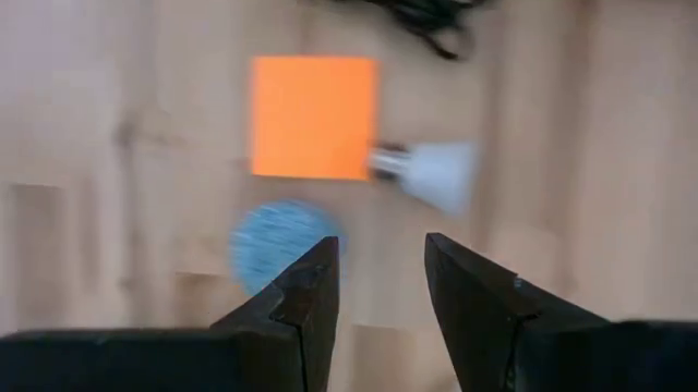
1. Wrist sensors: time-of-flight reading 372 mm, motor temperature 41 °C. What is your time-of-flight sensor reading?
The time-of-flight sensor reads 372 mm.
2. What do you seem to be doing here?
Reaching down towards items on a wooden surface.
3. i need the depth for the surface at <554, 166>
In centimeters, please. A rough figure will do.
21 cm.
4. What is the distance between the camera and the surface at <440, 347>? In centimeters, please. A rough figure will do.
23 cm.
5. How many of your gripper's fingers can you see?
Two fingers.
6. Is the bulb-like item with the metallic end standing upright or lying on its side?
It is lying on its side.
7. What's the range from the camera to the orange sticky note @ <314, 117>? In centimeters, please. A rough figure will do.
22 cm.
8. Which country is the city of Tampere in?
Tampere is in Finland.
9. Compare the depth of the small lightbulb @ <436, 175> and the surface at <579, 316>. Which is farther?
The small lightbulb @ <436, 175>.
